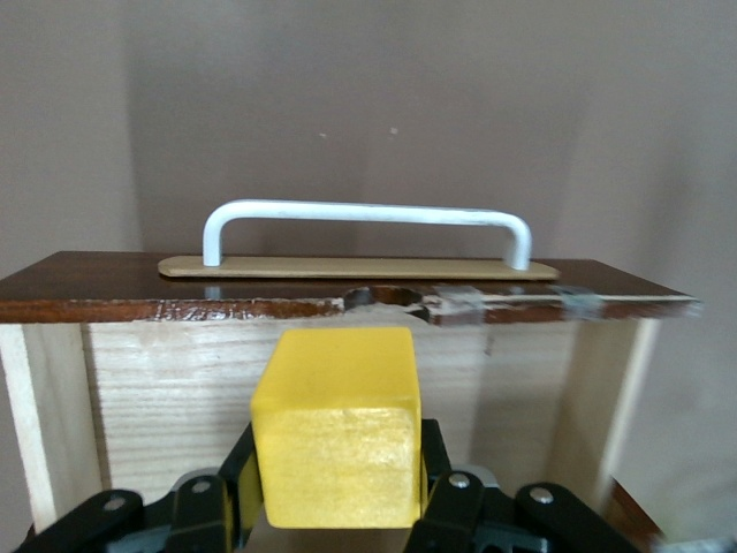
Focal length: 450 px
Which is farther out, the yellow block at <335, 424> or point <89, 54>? point <89, 54>
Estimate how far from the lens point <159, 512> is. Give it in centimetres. 11.1 centimetres
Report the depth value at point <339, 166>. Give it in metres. 0.349 metres
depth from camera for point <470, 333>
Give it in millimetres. 283 millimetres
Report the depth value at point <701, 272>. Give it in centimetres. 45.7 centimetres
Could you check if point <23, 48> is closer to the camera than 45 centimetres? yes
